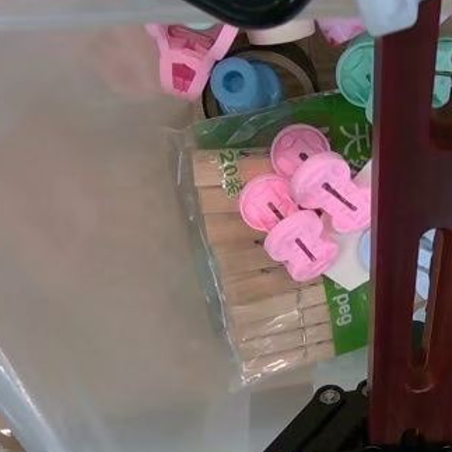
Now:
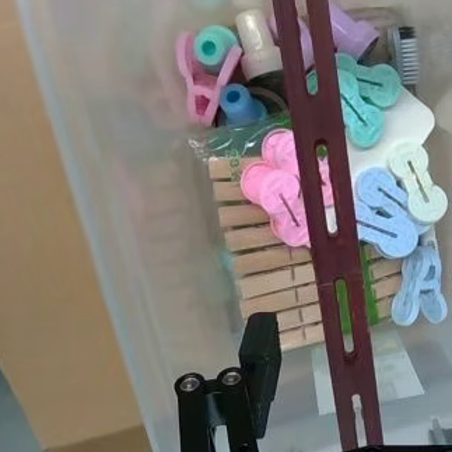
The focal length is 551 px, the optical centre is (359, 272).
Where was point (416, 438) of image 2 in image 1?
out of view
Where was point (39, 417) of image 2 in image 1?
out of view
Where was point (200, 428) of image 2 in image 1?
on the gripper
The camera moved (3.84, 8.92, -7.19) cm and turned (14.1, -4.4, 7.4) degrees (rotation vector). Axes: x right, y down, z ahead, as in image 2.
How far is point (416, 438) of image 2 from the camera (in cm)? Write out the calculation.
In image 1: out of view, so can't triangulate
Depth by eye: about 28.9 cm
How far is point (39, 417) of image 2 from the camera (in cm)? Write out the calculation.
In image 1: out of view, so can't triangulate
Depth by eye: about 40.6 cm
